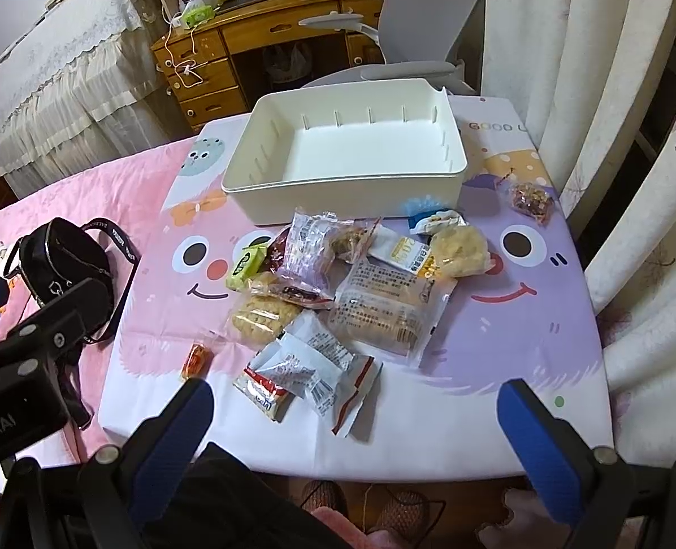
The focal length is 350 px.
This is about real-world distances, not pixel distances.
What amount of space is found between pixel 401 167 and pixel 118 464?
1.700ft

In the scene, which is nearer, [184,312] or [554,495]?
[554,495]

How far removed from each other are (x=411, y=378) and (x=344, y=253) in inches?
6.35

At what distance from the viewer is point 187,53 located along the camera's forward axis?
3.825 ft

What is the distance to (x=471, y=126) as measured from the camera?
21.43 inches

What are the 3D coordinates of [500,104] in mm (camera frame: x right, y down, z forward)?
(318, -341, 572)

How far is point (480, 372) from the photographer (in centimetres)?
33.7

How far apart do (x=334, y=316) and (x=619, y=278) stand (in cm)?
33.8

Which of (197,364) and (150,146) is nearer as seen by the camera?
(197,364)

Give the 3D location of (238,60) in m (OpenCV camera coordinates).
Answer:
(-0.459, -0.965, 1.301)

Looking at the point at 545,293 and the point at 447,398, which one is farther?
the point at 545,293

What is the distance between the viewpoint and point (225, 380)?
384 millimetres

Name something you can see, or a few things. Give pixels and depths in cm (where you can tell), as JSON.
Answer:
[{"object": "round cracker pack", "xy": [263, 318], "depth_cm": 38.1}, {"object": "empty cream storage bin", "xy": [354, 197], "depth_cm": 42.6}, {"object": "cartoon cloth", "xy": [523, 321], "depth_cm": 35.6}, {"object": "black handbag", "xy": [66, 260], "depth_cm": 57.3}, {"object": "large clear bread pack", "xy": [386, 312]}, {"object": "small nut packet", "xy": [528, 197], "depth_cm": 41.3}]

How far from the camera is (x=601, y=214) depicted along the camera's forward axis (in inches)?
16.99

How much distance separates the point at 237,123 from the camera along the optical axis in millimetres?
672

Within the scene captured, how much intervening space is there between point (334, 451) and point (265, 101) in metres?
0.549

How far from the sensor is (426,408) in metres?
0.330

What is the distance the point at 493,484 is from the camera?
0.774 meters
